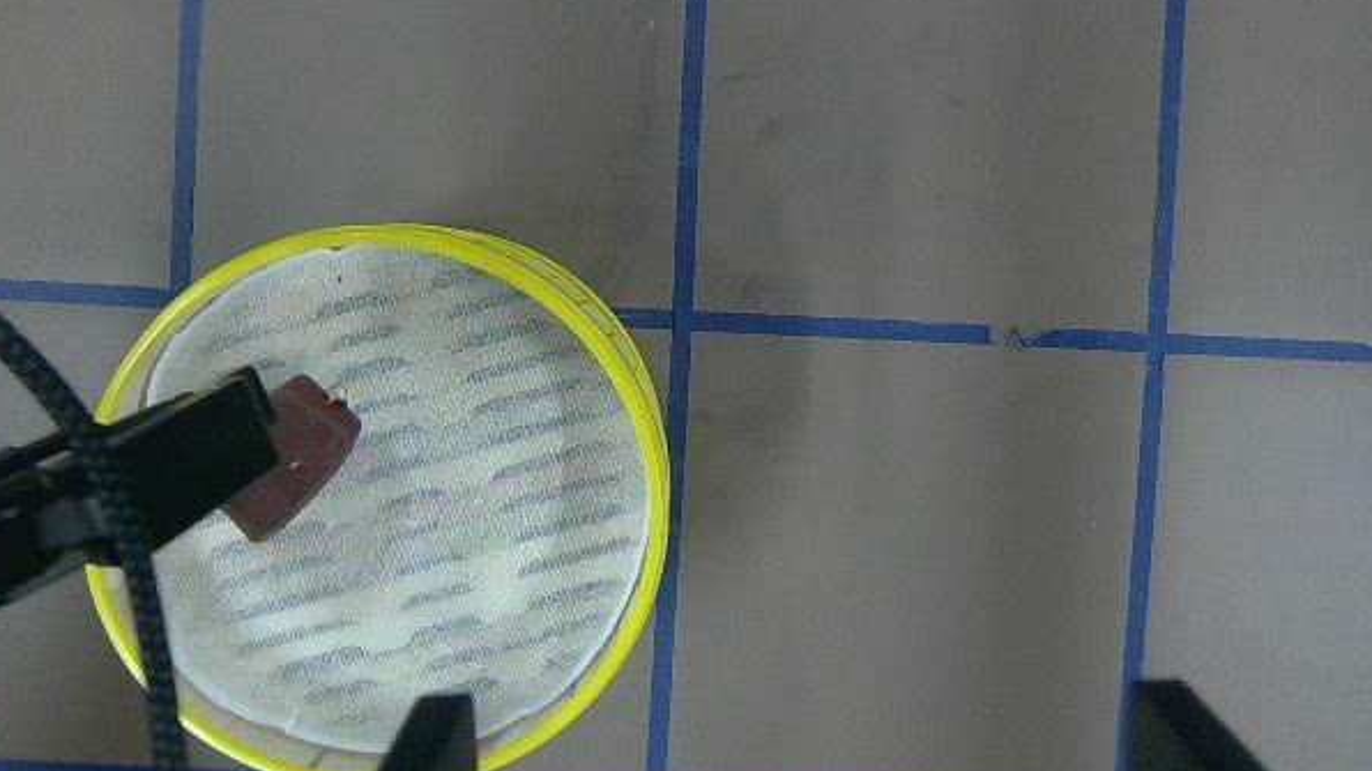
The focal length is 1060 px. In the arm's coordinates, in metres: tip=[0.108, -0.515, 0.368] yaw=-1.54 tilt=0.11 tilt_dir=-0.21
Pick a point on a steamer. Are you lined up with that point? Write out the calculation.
Steamer: pixel (643, 431)
Spot straight below the gripper: (723, 440)
Error right in the picture ≈ -0.034 m
Error up in the picture ≈ 0.016 m
Picture right, in the arm's axes = (cos(yaw), sin(yaw)) = (cos(-1.54), sin(-1.54)) = (0.031, -1.000)
Picture up, in the arm's axes = (-sin(yaw), cos(yaw)) = (1.000, 0.031)
Move = error right × picture right + error up × picture up = -0.034 × (0.031, -1.000) + 0.016 × (1.000, 0.031) = (0.015, 0.034) m
Target = tip + move = (0.108, -0.515) + (0.015, 0.034) = (0.123, -0.481) m
Length of the move = √(0.015² + 0.034²) = 0.037 m
Lined up (within 0.02 m)? 0.037 ≥ 0.02, so no
